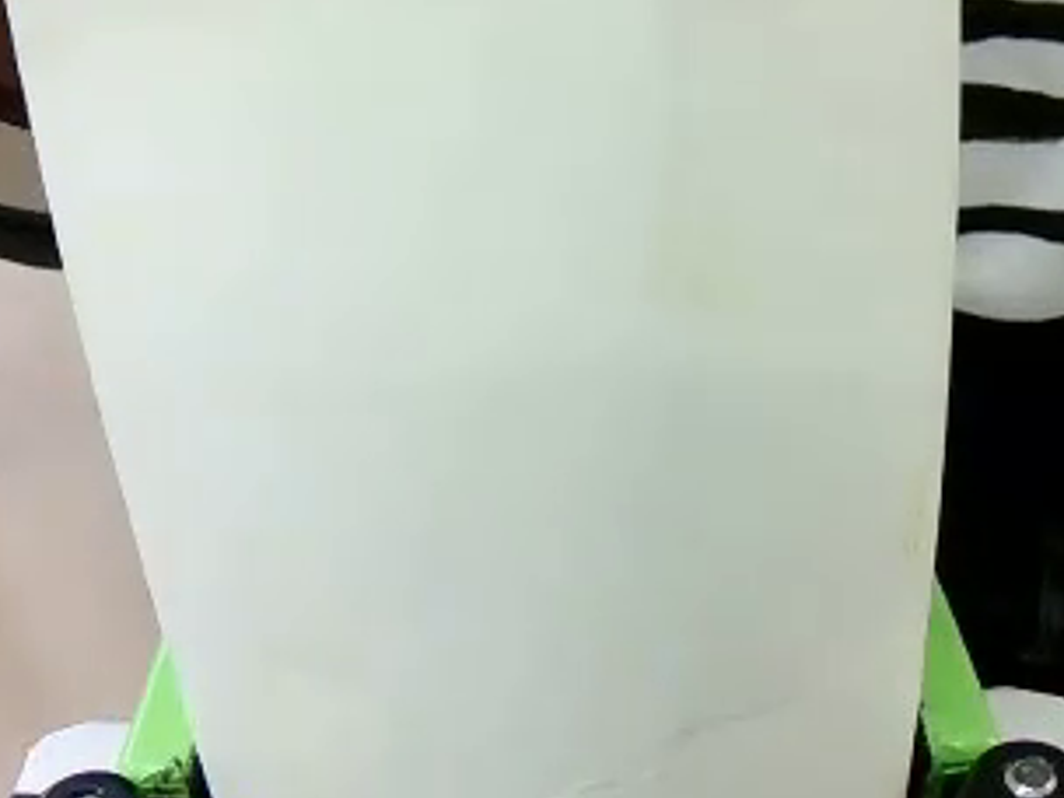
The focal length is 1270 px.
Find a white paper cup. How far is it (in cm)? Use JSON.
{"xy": [495, 106], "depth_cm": 6.8}
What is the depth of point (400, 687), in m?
0.082
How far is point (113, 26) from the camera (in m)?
0.073
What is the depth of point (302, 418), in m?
0.077
